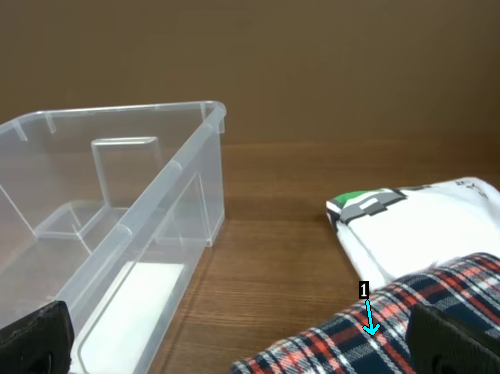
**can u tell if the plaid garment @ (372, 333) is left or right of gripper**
Right

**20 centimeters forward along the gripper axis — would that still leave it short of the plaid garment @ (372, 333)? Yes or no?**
No

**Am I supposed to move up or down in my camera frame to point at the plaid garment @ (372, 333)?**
Down

